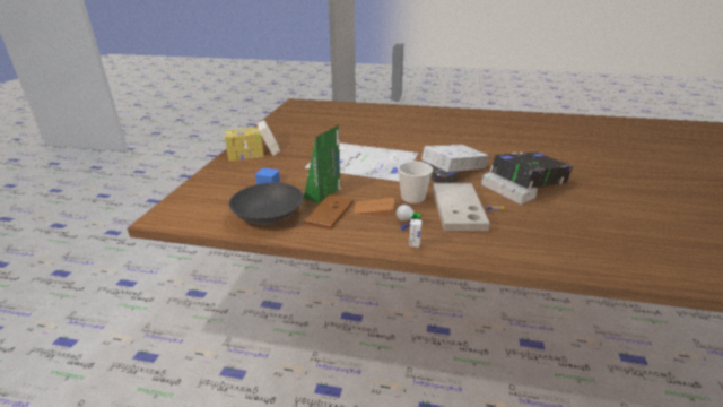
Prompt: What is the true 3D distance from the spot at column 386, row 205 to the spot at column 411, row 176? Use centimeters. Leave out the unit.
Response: 9.1

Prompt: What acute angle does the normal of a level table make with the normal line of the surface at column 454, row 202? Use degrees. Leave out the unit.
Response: 0

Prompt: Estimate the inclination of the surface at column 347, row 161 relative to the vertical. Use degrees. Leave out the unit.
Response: 90

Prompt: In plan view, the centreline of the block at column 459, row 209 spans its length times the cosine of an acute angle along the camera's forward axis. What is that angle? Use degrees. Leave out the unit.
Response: 1

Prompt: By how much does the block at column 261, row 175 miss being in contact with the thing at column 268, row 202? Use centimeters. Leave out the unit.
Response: 5.4

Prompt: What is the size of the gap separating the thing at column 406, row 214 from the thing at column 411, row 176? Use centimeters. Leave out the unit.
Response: 6.2

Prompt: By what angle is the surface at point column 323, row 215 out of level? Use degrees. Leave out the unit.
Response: 0

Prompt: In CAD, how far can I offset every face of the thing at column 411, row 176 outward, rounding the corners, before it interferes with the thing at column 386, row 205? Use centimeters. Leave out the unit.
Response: 2.7

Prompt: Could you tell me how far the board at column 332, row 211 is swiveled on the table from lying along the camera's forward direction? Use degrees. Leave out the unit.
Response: 22

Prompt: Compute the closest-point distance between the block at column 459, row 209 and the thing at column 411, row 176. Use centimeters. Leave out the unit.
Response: 2.2

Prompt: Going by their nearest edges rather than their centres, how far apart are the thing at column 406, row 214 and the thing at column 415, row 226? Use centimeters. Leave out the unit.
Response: 6.6

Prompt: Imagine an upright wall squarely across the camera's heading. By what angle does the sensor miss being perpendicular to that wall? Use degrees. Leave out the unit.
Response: 60

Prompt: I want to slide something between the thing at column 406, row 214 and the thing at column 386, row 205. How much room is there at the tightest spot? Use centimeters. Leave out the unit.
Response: 1.3

